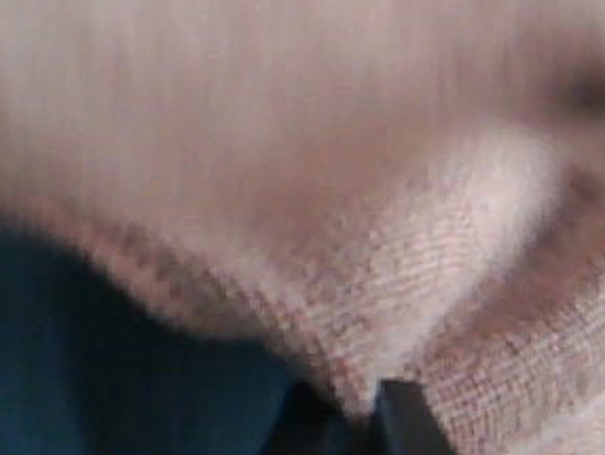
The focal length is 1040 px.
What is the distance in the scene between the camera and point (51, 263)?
0.591 ft

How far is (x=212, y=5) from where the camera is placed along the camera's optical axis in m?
0.190

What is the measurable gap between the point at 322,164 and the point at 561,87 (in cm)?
7.1

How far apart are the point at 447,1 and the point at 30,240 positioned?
0.101m

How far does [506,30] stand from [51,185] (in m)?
0.109

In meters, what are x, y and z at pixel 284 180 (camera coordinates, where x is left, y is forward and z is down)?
(0.003, 0.201, -0.009)

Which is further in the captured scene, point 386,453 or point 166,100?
point 166,100

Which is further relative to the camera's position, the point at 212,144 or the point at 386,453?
the point at 212,144

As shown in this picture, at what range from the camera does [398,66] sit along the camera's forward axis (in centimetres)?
21.5

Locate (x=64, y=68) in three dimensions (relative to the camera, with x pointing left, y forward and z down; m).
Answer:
(0.040, 0.176, -0.027)

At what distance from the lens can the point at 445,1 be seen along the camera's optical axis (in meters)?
0.220

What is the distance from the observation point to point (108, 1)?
7.06 inches

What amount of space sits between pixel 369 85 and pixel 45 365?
3.27 inches

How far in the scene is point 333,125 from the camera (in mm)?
207

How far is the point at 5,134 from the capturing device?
0.566 ft

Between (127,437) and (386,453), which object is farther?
(127,437)

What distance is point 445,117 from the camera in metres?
0.222

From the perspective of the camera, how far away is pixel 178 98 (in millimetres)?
188

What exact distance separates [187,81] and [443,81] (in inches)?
2.40

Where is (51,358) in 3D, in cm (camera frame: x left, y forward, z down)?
(4.3, 18.2, 2.2)
